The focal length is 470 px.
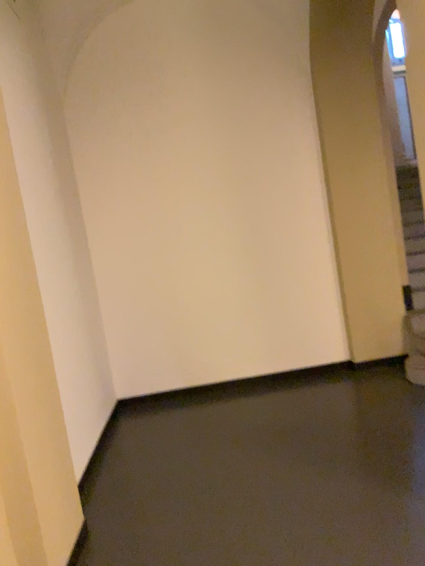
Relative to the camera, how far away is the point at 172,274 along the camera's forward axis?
14.8ft

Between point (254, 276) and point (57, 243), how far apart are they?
194cm

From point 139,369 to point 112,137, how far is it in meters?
2.20

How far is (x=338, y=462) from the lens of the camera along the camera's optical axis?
9.63ft

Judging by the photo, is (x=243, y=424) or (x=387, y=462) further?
(x=243, y=424)

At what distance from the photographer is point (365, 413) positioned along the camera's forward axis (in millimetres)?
3613

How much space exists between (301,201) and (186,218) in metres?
1.11

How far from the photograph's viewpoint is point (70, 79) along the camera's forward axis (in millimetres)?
4328

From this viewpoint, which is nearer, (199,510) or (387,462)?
(199,510)

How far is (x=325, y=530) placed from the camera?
7.47ft

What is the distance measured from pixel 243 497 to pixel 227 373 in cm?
192

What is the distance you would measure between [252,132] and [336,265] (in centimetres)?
148

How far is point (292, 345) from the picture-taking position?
15.0 ft

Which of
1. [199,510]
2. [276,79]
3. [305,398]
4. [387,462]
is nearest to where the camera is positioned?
[199,510]

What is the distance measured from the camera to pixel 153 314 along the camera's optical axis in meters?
4.51

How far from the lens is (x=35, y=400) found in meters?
2.08

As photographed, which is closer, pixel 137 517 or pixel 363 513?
pixel 363 513

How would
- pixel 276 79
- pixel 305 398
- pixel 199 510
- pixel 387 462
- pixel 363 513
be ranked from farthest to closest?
pixel 276 79 → pixel 305 398 → pixel 387 462 → pixel 199 510 → pixel 363 513

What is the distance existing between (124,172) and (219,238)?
1.08 meters

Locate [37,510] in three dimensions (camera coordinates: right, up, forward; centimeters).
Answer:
(-71, -96, 194)

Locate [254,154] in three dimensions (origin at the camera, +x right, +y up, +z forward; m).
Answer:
(0.41, 1.15, 4.46)

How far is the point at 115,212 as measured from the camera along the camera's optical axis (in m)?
4.45

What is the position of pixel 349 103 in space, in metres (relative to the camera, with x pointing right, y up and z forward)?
(1.26, 1.58, 4.32)
